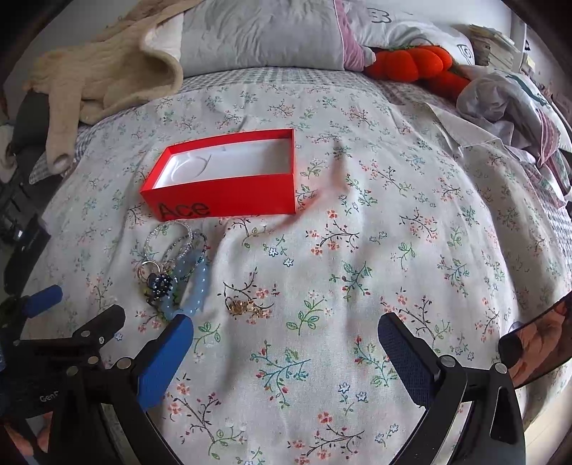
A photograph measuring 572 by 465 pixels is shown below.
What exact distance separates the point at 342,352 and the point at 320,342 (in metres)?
0.021

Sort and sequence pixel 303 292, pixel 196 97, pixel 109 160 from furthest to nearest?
1. pixel 196 97
2. pixel 109 160
3. pixel 303 292

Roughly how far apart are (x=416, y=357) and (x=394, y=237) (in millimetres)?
185

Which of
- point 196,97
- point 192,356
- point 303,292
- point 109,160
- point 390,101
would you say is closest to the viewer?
point 192,356

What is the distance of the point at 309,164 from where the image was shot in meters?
0.301

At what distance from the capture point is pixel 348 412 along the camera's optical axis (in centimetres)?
12.7

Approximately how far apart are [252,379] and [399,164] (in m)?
0.341

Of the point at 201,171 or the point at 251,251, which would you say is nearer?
the point at 251,251

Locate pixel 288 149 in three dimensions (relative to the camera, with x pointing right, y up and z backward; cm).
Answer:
(0.3, 9.9, -24.8)

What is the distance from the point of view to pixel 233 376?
14.4 cm

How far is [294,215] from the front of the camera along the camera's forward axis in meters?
0.243

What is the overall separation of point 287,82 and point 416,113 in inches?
12.56

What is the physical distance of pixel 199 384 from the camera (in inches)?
5.44

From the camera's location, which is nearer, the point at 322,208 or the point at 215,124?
the point at 322,208

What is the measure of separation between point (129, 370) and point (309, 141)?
352 mm

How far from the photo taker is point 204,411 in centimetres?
12.4

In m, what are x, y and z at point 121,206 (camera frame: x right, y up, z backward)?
(-0.257, 0.047, -0.277)

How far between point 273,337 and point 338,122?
406 mm

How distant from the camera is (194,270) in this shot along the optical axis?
0.206m

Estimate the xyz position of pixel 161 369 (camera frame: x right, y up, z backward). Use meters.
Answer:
(-0.049, -0.052, -0.064)

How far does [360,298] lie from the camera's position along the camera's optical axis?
19.1cm

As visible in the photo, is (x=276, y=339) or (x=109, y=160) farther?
(x=109, y=160)

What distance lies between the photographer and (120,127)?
1.467ft
